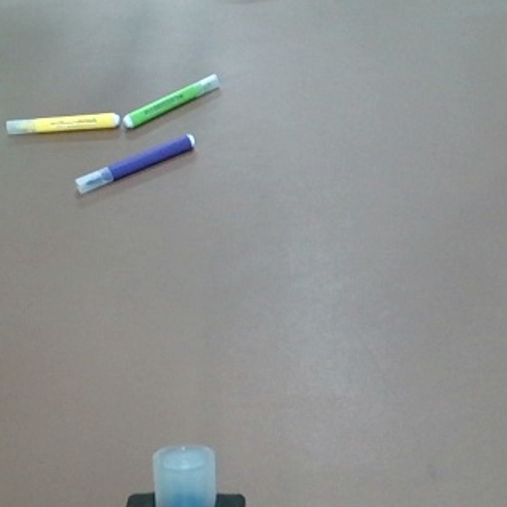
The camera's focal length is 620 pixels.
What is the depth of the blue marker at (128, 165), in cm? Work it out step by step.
True span ≈ 13.0 cm
Edge pixels: (76, 187), (193, 140)
Span in the image = √((193 - 76)² + (187 - 140)²) = 126 px
Depth = focal length × true span / span in the image = 620 × 13.0 / 126 = 64.0 cm
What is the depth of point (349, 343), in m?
0.447
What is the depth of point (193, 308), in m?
0.486
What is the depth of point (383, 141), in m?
0.628
